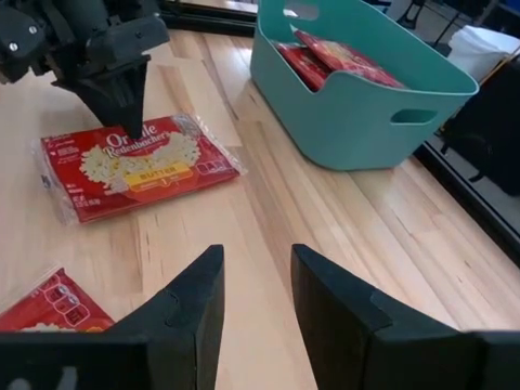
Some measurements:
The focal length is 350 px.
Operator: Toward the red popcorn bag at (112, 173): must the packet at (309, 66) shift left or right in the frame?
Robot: left
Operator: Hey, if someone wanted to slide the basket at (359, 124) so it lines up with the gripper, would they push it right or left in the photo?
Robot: left
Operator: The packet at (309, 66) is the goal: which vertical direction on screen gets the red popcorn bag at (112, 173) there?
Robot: up
